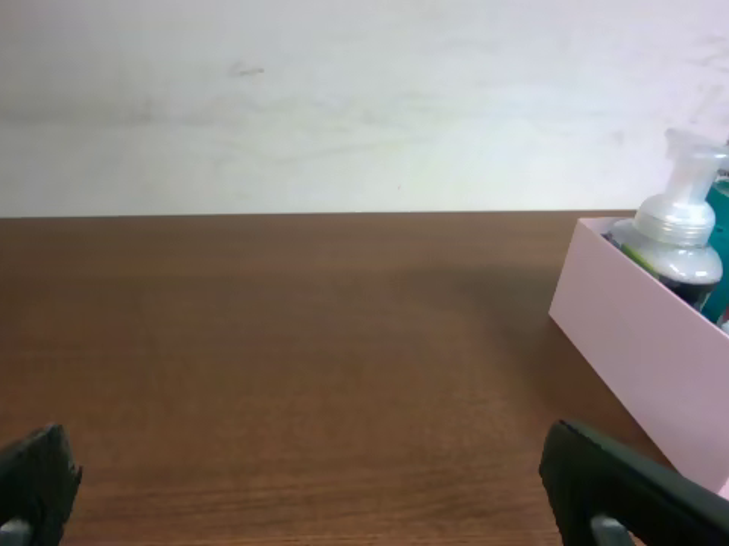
how much further does the gripper need to advance to be level with the box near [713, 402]
Give it in metres.
=> 0.141m.
How far is the box displaced sideways from the gripper fingers in metres?
=> Right by 0.221m.
